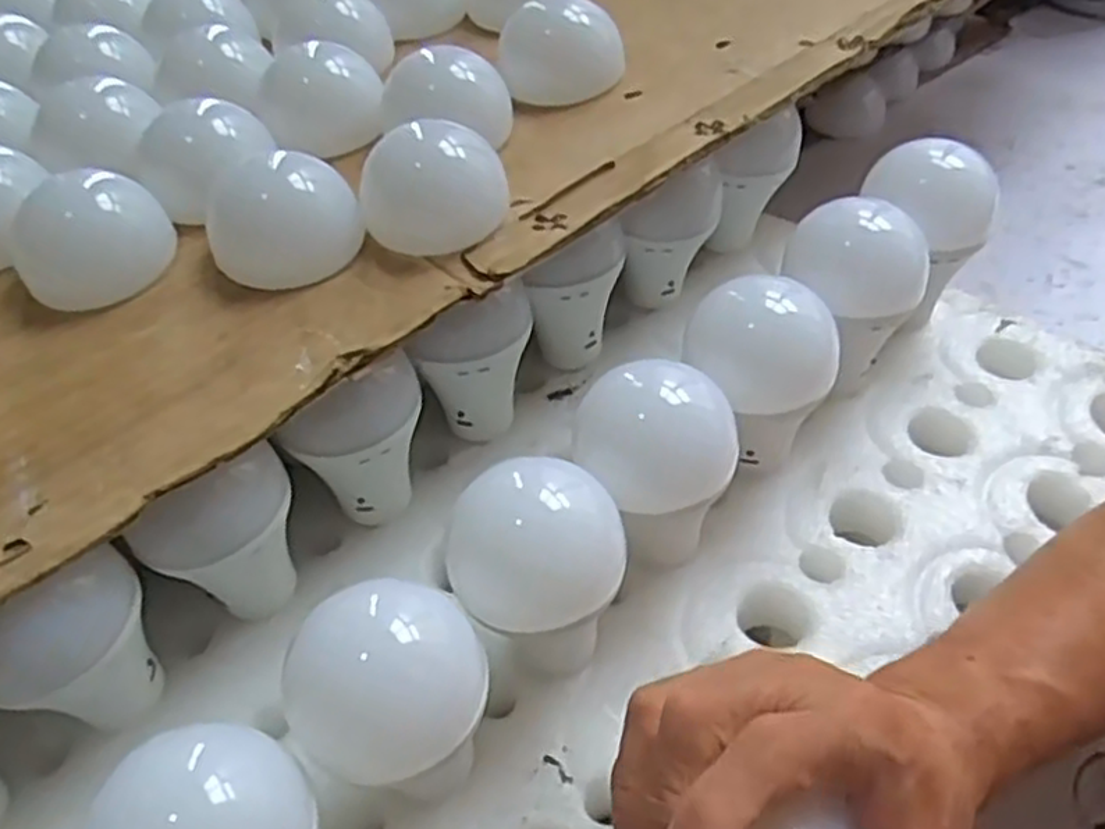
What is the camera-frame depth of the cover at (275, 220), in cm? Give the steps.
Edge pixels: (205, 224), (364, 224)
Real size across the line of sight ≈ 6.9 cm
Size in the image = 364 − 205 = 159 px
Focal length ≈ 920 px
Distance = focal length × real size ÷ size in the image = 920 × 6.9 ÷ 159 = 39.9 cm
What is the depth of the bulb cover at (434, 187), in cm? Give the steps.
Edge pixels: (358, 191), (509, 191)
Real size across the line of sight ≈ 6.7 cm
Size in the image = 509 − 358 = 151 px
Distance = focal length × real size ÷ size in the image = 920 × 6.7 ÷ 151 = 40.8 cm
